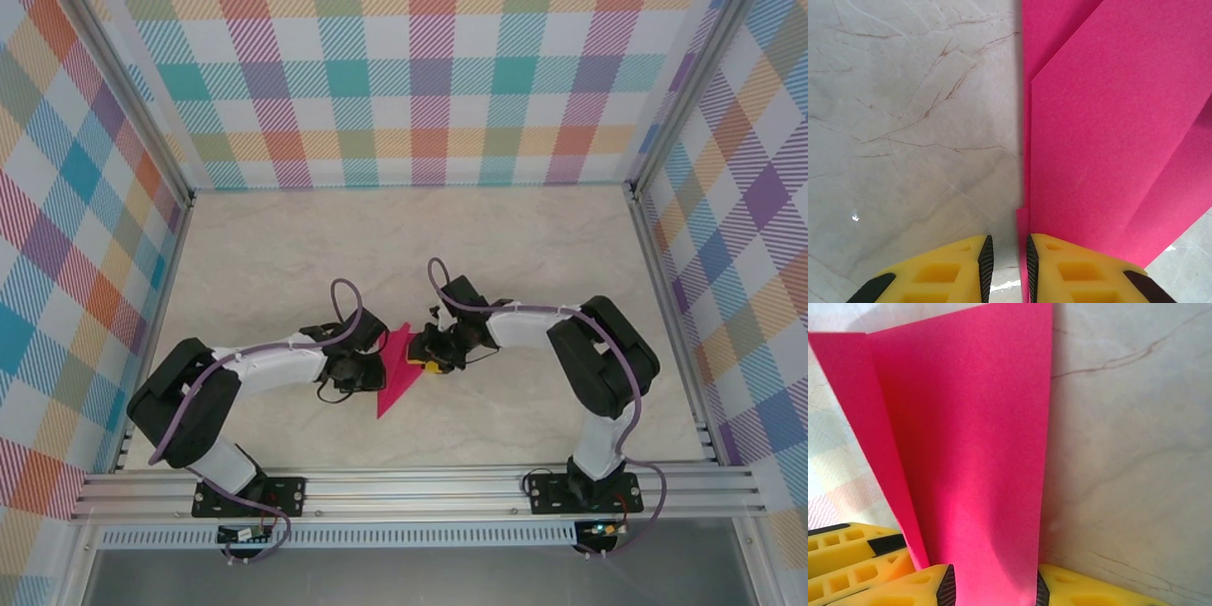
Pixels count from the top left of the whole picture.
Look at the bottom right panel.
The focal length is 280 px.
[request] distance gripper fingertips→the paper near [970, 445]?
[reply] 1.8in
